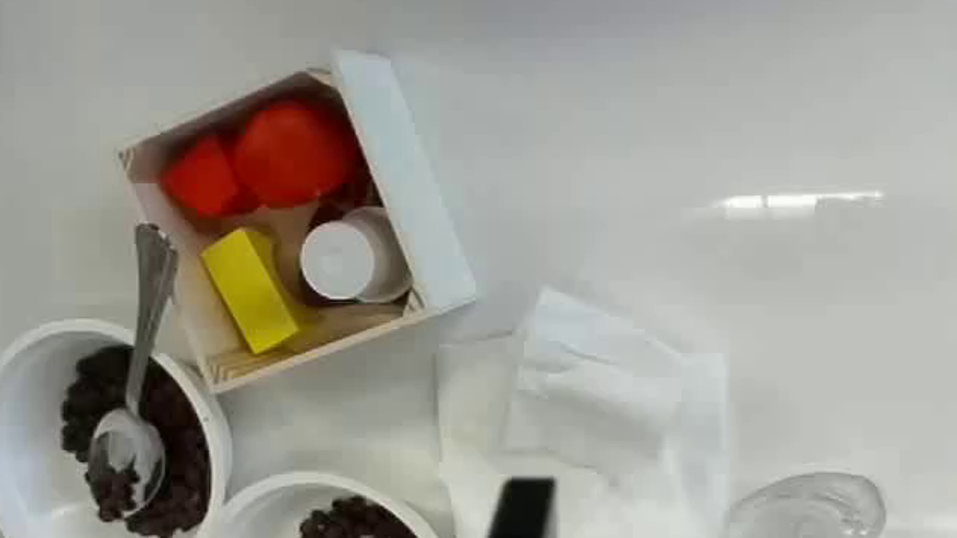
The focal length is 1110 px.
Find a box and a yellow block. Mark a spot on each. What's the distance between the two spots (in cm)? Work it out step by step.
Box: pixel (361, 81), depth ≈ 53.1 cm
Yellow block: pixel (240, 262), depth ≈ 57.2 cm
Offset in the image plane ≈ 11.0 cm
Depth offset = 57.2 - 53.1 = 4.1 cm
Straight-line distance = √(offset in the image plane² + depth offset²) = √(11.0² + 4.1²) = 11.7 cm
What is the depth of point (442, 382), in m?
0.586
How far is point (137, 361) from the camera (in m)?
0.572
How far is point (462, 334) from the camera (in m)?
0.590
